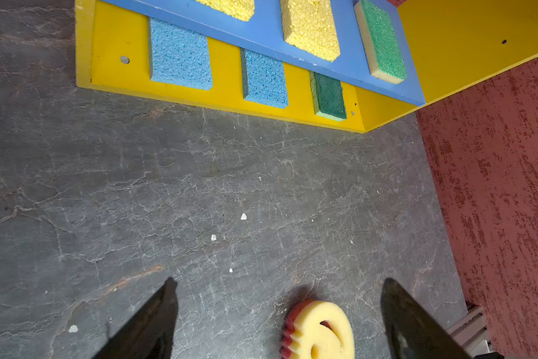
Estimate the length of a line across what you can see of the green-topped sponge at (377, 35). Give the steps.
True size ≈ 12.4 cm
Opposite edges: (368, 0), (391, 82)
Apparent size = √((391 - 368)² + (82 - 0)²) = 85 px
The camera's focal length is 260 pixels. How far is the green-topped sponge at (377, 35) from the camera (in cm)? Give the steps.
Depth = focal length × true size / apparent size = 260 × 12.4 / 85 = 37.9 cm
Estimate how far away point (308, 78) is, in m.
0.502
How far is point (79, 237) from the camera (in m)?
0.246
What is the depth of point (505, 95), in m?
0.659
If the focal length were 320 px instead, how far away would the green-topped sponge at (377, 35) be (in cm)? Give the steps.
Depth = focal length × true size / apparent size = 320 × 12.4 / 85 = 46.7 cm
